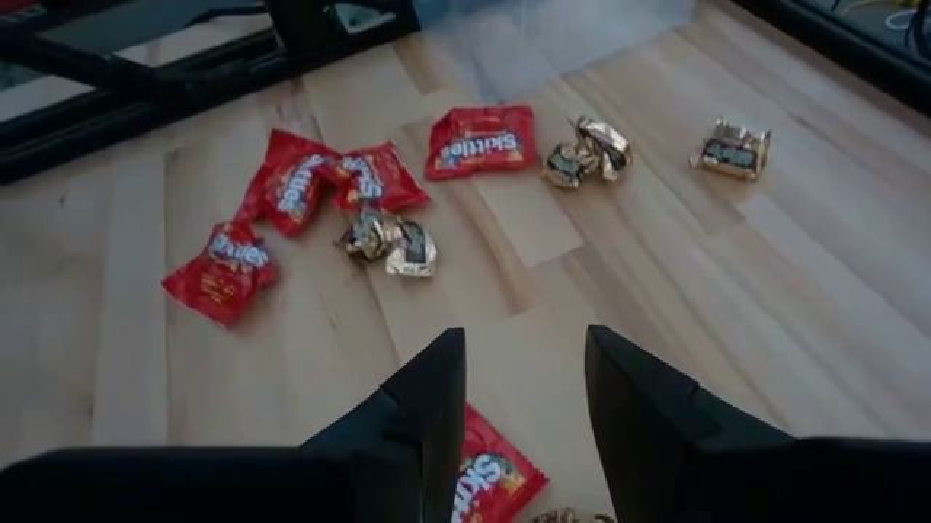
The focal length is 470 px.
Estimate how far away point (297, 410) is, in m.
0.266
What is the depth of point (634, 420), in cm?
7.5
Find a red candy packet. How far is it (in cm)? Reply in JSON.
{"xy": [483, 140], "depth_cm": 35.4}
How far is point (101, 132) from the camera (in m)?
0.430
